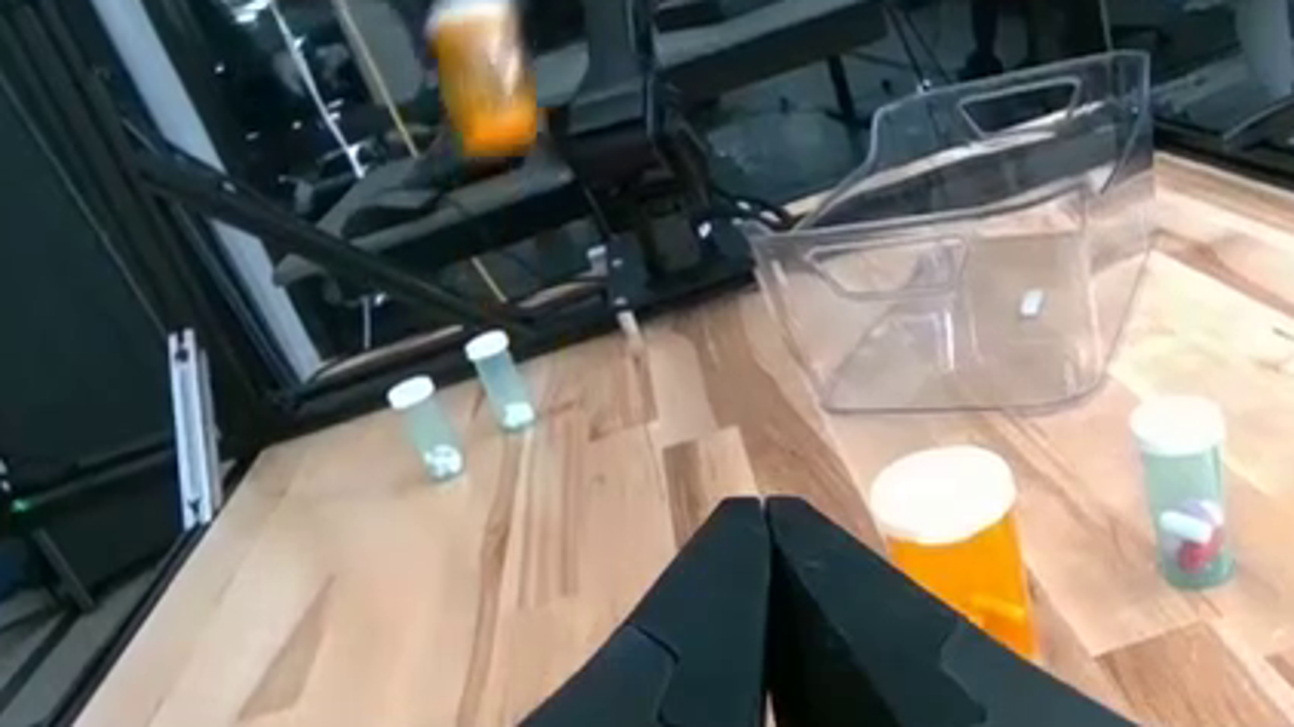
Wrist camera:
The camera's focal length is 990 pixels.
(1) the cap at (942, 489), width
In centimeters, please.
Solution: 4.5
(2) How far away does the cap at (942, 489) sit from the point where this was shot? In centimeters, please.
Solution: 32.0
